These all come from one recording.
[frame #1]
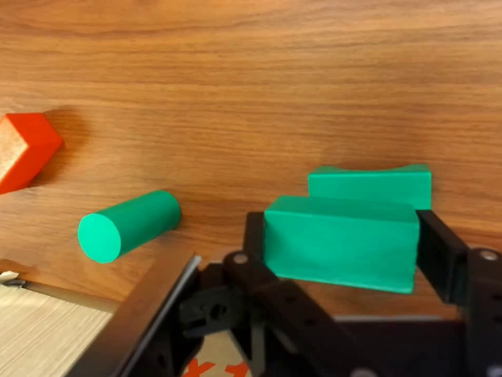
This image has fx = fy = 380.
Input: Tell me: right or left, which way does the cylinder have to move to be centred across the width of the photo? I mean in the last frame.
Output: right
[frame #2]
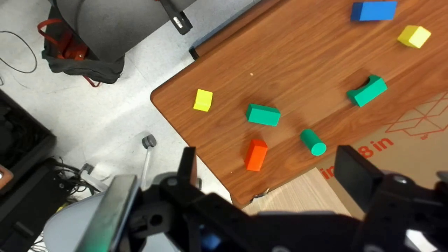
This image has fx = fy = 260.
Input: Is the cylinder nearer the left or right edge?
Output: right
